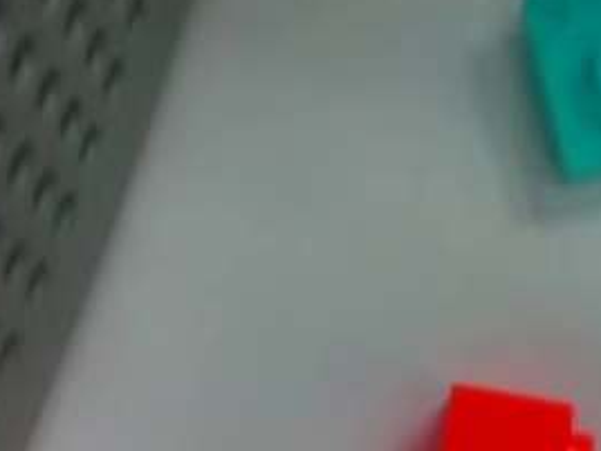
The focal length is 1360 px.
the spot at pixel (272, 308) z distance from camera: 0.222 metres
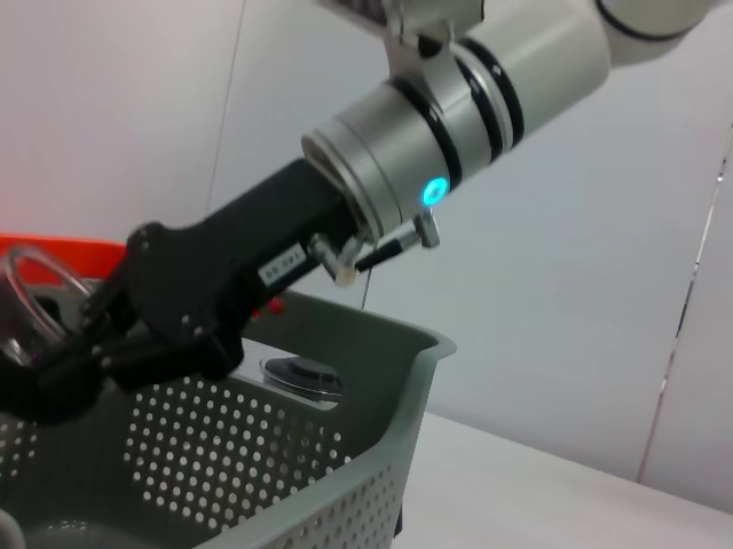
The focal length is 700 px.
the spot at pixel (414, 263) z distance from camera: 0.918 metres
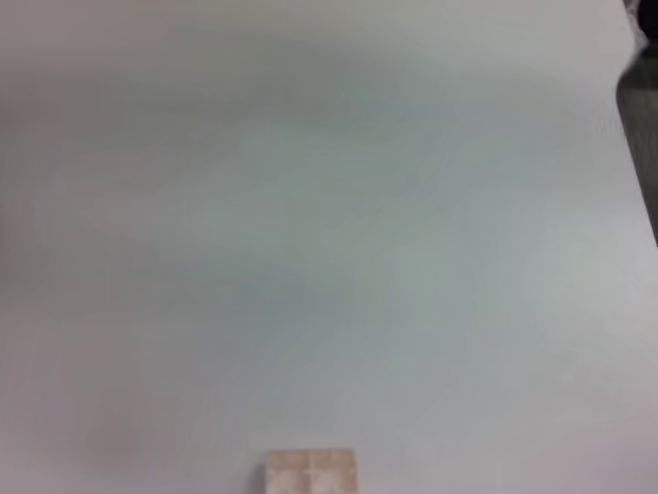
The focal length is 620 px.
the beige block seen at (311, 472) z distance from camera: 0.214 metres
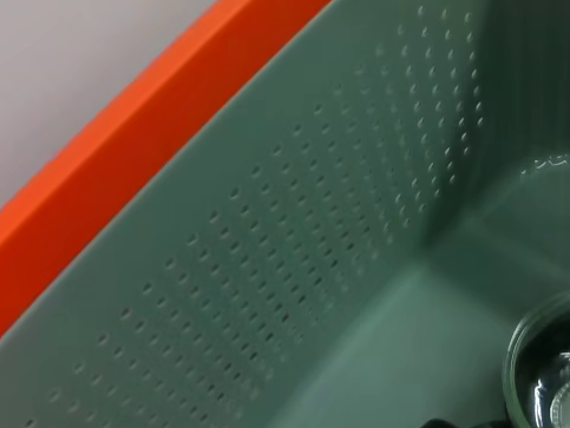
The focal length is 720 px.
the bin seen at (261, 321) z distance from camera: 0.273 metres
